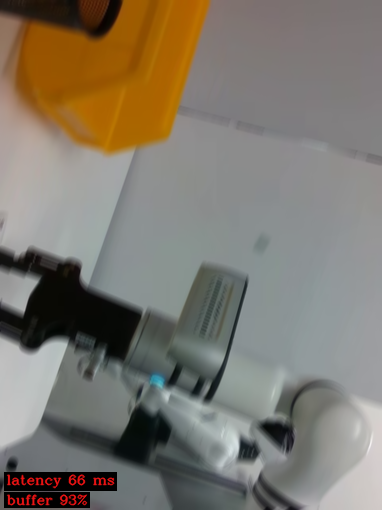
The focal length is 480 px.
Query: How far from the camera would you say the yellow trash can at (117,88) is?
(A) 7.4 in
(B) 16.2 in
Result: (B) 16.2 in
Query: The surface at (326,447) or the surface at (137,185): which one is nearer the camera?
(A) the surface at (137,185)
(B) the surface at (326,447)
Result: (B) the surface at (326,447)
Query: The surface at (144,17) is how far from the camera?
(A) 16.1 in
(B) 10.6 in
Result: (A) 16.1 in
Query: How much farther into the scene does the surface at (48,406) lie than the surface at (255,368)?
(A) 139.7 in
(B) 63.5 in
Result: (B) 63.5 in
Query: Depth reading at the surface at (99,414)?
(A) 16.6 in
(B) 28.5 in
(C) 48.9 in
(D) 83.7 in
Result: (D) 83.7 in
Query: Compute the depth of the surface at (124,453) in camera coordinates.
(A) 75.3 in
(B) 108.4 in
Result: (A) 75.3 in
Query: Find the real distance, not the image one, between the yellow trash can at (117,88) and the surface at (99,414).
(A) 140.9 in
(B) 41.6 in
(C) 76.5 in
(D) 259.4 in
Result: (C) 76.5 in
